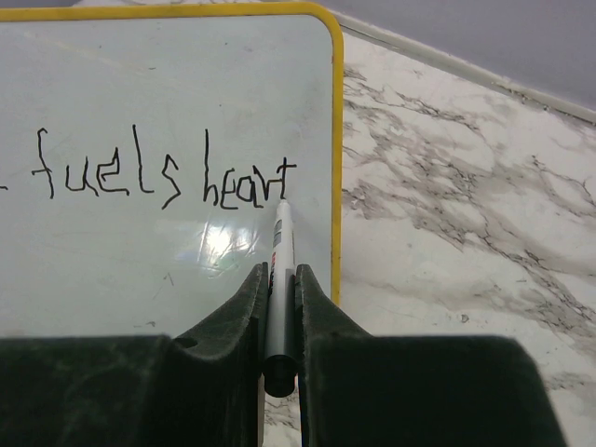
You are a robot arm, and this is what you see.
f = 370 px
the slim white marker at [281, 242] depth from viewpoint = 163 millimeters
real distance the slim white marker at [281, 242] to the spot at [407, 263] = 184 millimeters
the spot at [372, 58] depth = 462 millimeters
the spot at [399, 367] distance from lens = 33 millimeters
the spot at [95, 291] depth value = 238 millimeters
range to the spot at [185, 221] = 223 millimeters
closer to camera (the spot at [407, 263] vs the spot at [253, 426]) = The spot at [253, 426]
